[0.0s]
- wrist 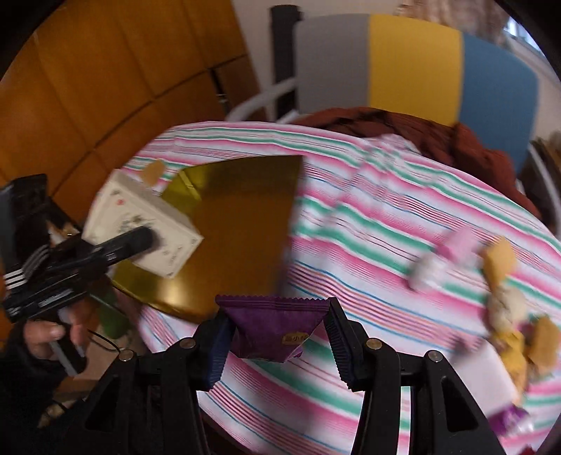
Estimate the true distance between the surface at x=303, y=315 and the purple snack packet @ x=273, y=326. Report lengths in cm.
1.6
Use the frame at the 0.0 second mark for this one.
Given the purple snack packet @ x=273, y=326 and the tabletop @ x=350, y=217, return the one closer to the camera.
purple snack packet
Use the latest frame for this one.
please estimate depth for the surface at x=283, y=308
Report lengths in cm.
9.6
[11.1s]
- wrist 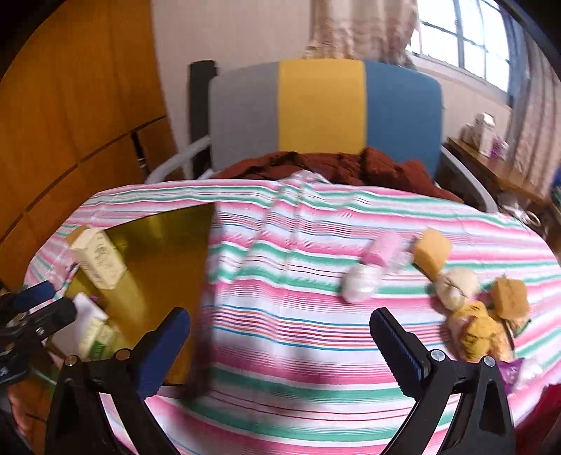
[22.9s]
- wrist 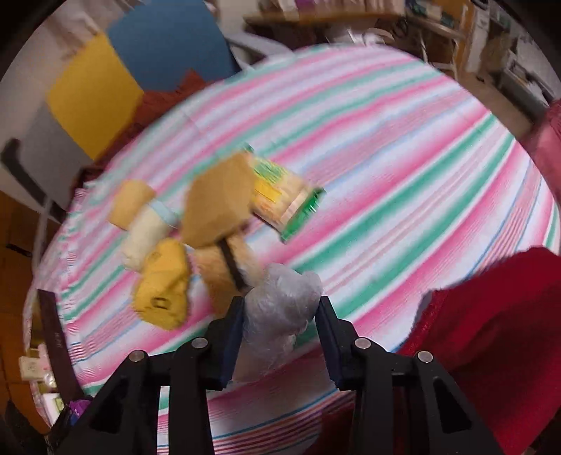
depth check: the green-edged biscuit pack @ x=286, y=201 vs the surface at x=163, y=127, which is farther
surface at x=163, y=127
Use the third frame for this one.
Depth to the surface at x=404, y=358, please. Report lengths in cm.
6.6
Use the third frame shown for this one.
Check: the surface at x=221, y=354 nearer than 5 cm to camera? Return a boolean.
False
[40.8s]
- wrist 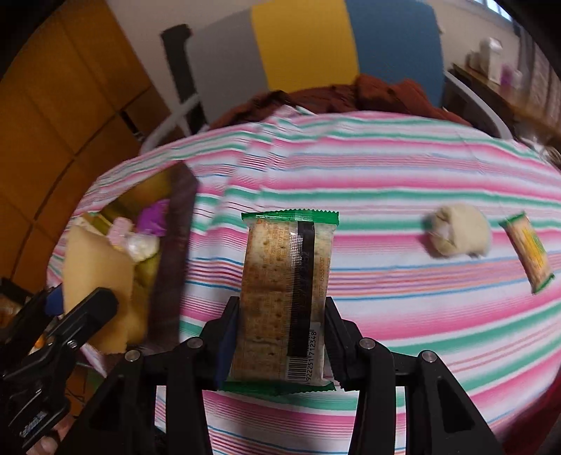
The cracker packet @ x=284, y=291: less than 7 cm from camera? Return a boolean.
False
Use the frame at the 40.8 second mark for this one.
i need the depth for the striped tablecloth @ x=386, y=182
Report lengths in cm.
25.1
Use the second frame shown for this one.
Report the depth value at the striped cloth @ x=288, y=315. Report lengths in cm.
23.7
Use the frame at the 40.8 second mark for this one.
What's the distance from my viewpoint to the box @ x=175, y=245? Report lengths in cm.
24.0
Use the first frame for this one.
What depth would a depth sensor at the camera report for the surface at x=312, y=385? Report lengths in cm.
19.4
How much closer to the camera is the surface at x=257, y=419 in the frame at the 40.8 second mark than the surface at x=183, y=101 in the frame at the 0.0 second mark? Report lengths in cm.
72.8
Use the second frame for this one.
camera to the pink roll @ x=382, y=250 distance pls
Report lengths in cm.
26.4
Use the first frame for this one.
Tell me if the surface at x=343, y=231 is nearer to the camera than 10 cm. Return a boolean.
False
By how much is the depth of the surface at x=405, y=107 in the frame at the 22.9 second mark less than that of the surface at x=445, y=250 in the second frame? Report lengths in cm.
5.0
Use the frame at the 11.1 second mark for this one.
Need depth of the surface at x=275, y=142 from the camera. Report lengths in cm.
89.6
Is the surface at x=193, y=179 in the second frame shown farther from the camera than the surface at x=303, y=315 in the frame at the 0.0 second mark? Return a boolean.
True
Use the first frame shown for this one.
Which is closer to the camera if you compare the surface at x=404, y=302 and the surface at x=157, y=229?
surface at x=157, y=229
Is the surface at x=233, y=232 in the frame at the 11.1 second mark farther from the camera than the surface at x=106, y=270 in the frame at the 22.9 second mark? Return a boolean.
True
